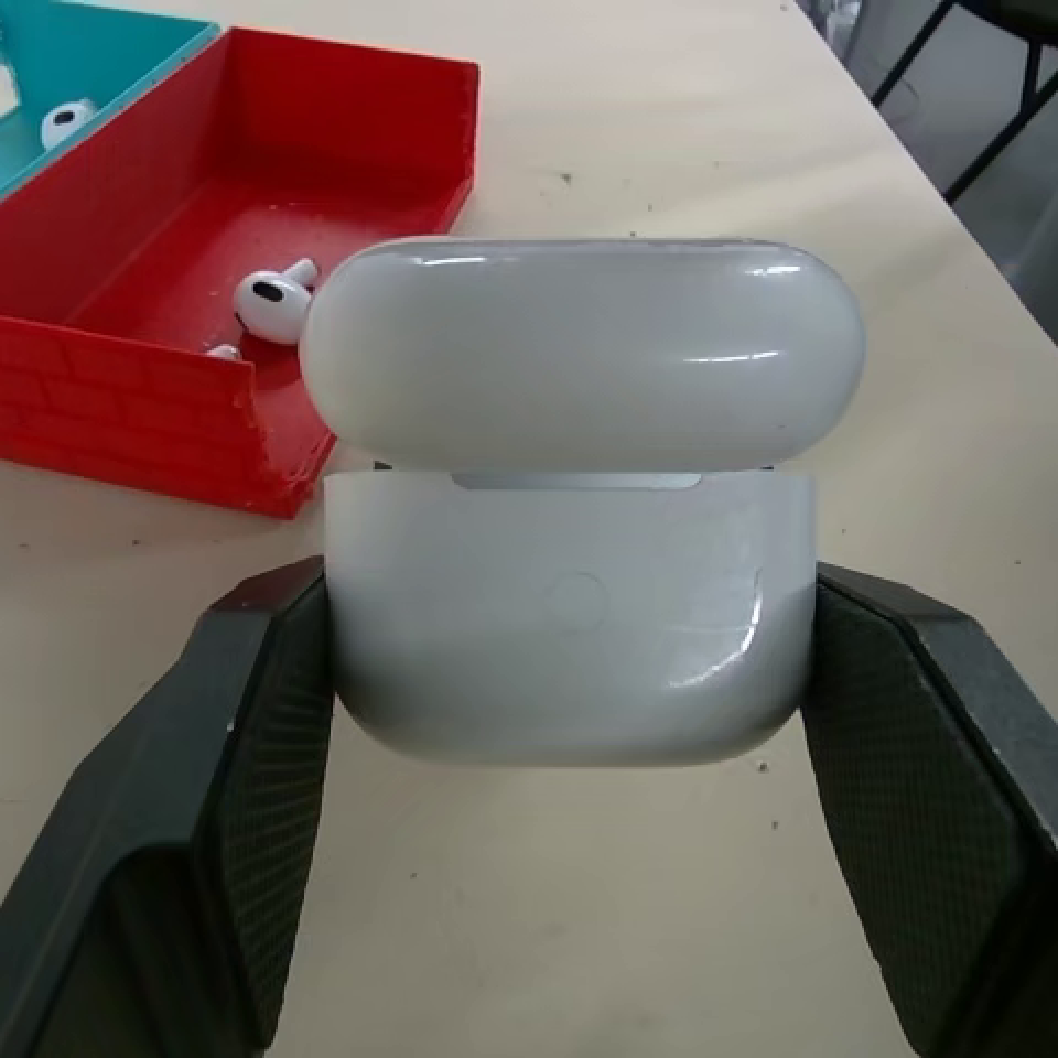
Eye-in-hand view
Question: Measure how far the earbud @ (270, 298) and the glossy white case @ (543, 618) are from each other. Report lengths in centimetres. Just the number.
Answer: 18.4

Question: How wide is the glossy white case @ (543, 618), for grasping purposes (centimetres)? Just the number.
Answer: 2.8

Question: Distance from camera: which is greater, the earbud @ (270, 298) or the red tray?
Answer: earbud

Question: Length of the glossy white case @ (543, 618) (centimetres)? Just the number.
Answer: 4.9

